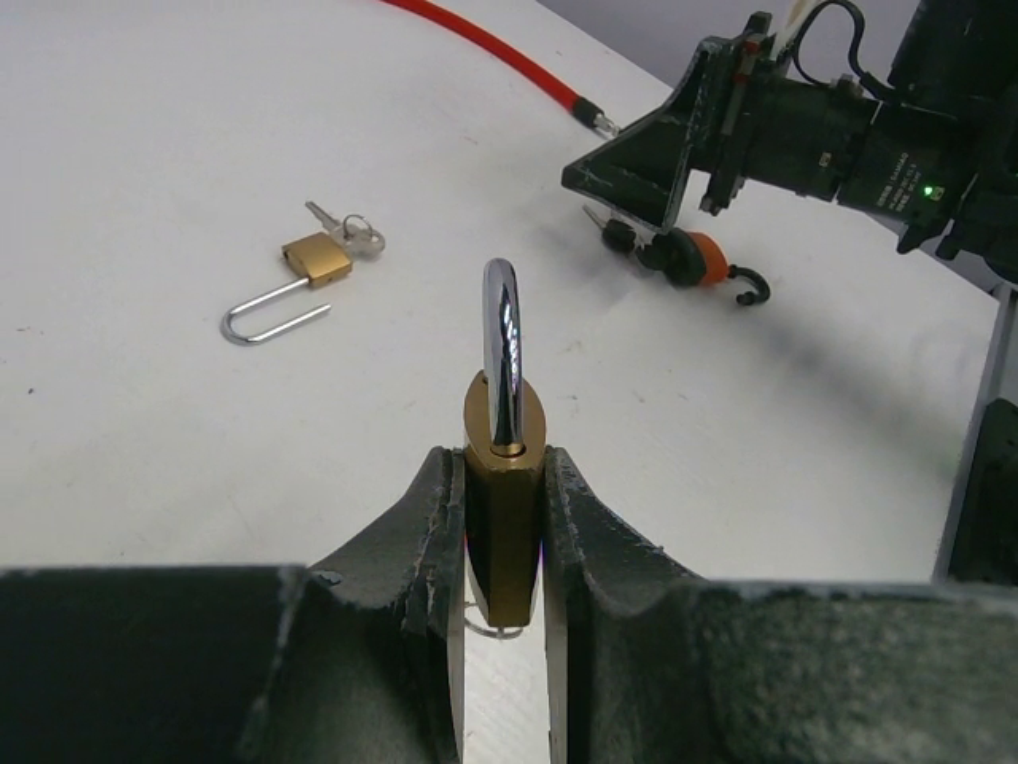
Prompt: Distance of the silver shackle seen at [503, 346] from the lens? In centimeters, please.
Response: 11.3 centimeters

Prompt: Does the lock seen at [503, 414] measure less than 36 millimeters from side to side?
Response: yes

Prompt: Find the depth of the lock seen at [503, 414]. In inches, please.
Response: 4.5 inches

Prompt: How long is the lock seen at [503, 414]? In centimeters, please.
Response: 7.9 centimeters

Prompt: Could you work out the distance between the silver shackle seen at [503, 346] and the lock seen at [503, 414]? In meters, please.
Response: 0.012 meters

